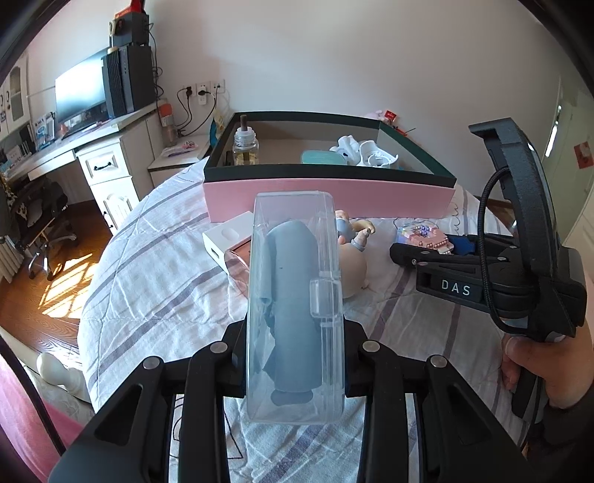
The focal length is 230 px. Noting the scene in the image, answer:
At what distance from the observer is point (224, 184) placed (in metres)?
0.195

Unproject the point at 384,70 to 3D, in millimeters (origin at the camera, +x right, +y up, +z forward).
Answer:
(565, 1072, 1013)

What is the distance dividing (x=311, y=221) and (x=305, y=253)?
14 millimetres

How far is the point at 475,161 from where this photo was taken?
1.465 m

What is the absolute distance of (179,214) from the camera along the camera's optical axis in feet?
0.736

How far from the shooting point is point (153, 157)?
3.256 feet

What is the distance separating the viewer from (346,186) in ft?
0.688

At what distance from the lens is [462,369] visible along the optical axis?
11.6cm

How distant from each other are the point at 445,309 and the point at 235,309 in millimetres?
169

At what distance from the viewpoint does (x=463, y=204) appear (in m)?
0.279

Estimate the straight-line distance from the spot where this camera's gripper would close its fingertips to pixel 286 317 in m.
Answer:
0.063

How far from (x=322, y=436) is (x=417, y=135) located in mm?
1763

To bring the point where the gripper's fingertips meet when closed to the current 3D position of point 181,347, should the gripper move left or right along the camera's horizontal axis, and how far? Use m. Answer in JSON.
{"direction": "left", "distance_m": 0.072}

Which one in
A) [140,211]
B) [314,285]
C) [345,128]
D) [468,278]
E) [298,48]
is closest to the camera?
[314,285]

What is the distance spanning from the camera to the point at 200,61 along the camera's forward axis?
35.23 inches

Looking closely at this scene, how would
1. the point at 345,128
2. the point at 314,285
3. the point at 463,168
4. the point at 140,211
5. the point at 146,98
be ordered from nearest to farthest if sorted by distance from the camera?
the point at 314,285 < the point at 140,211 < the point at 345,128 < the point at 146,98 < the point at 463,168

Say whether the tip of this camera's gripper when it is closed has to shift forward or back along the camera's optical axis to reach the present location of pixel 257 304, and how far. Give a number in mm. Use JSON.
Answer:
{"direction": "back", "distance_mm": 59}

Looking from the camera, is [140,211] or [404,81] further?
[404,81]

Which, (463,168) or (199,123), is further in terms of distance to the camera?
(463,168)

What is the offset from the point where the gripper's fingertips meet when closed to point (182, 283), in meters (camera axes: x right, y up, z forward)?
(-0.086, 0.004, 0.033)

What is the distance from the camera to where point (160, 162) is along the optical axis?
977 millimetres

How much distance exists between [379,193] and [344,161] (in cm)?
6.1

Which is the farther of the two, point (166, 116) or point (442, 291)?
point (166, 116)

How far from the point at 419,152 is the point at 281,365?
336 millimetres

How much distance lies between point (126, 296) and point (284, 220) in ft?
0.512

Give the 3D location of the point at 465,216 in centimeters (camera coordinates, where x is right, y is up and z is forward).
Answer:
(24.8, 4.1, 25.7)

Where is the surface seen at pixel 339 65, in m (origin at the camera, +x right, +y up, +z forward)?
(0.271, 1.038, 1.001)
